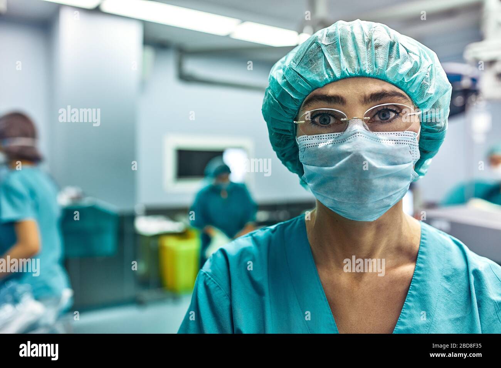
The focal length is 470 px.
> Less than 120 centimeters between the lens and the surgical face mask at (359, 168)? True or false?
True.
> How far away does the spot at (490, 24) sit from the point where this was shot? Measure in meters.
Around 0.618 meters.
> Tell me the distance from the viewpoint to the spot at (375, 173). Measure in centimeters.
Around 51.4 centimeters.
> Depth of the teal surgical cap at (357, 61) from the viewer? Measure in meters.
Around 0.511 meters.
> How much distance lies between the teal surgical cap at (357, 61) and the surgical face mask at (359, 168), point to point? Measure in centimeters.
Around 11.7 centimeters.
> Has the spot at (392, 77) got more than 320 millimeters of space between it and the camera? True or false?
True.
